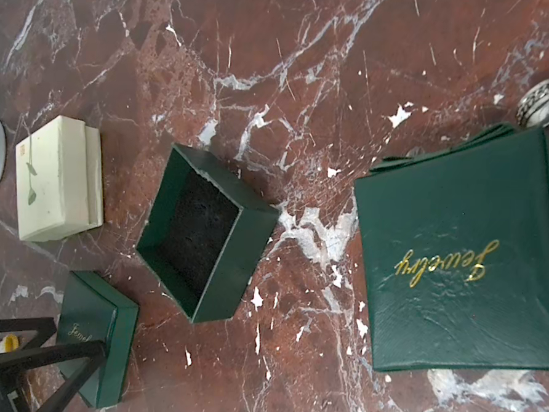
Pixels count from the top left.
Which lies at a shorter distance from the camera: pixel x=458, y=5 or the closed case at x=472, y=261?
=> closed case at x=472, y=261
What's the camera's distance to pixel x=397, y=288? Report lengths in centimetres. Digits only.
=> 17.3
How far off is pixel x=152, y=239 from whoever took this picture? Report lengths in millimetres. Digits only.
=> 326
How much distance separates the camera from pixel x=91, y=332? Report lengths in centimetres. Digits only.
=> 37.9
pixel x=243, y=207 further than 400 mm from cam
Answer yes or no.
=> no
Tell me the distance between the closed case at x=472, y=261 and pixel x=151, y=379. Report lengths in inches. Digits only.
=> 11.4
